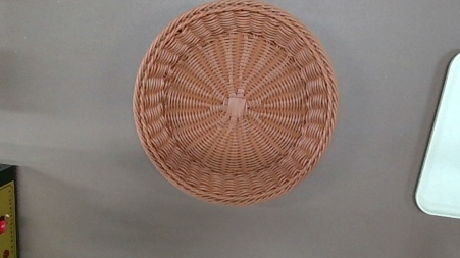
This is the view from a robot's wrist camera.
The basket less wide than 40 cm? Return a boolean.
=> True
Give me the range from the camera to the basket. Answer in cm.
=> 60.9
